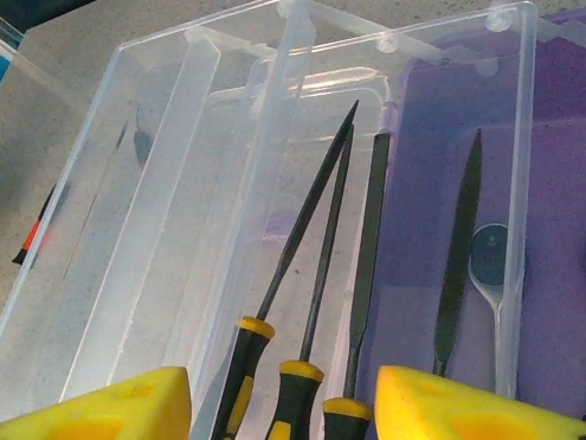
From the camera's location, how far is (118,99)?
0.830ft

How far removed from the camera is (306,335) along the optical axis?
0.186 metres

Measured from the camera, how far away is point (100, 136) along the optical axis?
0.801 ft

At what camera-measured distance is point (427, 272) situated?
0.830 ft

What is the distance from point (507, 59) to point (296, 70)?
0.294 ft

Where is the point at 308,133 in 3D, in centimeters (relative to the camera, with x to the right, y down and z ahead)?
(0.8, -4.4, 23.4)

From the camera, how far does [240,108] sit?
22.9 cm

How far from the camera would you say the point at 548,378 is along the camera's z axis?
8.20 inches

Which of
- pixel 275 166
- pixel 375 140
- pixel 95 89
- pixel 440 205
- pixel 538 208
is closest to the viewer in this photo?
pixel 275 166

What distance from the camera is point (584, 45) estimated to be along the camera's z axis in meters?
0.198

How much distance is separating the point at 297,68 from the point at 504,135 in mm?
134

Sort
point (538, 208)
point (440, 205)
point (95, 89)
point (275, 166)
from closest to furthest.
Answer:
point (275, 166)
point (538, 208)
point (440, 205)
point (95, 89)

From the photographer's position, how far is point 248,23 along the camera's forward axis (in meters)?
0.217

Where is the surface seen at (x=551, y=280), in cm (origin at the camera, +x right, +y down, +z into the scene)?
(12.3, 2.9, 22.4)

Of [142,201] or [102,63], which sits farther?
[102,63]

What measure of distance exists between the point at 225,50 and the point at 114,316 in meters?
0.142

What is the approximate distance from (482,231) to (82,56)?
21.60 inches

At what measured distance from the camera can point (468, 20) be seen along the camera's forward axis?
0.191 m

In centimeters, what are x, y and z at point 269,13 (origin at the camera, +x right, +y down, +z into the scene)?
(-1.1, -9.3, 20.8)

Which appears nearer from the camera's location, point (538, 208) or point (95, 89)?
point (538, 208)

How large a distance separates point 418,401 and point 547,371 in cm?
17.0

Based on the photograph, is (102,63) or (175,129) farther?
(102,63)

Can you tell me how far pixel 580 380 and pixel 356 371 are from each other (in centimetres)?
10.6
